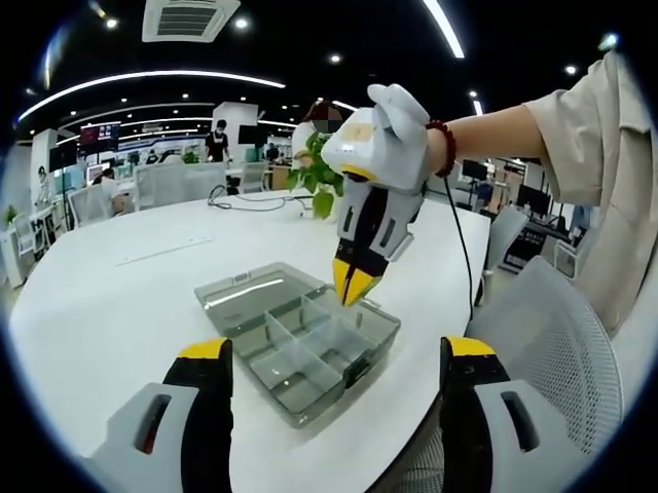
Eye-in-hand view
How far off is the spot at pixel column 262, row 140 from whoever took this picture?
Estimated at 3522 mm.
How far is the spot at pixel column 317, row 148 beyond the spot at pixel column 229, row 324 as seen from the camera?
Roughly 486 mm.
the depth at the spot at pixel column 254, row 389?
Somewhere near 173 mm.
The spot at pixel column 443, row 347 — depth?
Somewhere near 96 mm.
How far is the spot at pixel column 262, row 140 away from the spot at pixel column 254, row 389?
About 4146 mm apart.
